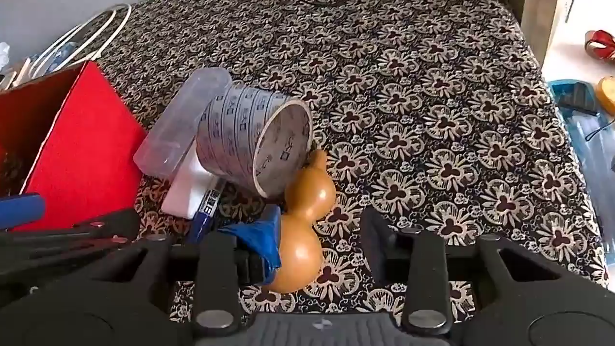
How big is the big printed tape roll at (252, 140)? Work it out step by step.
Actual size ≈ 7.4 cm
Edges: (232, 182), (274, 92)
Size in pixels = √((274 - 232)² + (182 - 92)²) = 99 px
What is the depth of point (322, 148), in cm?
32.5
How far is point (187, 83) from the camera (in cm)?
38.8
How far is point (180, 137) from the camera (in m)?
0.332
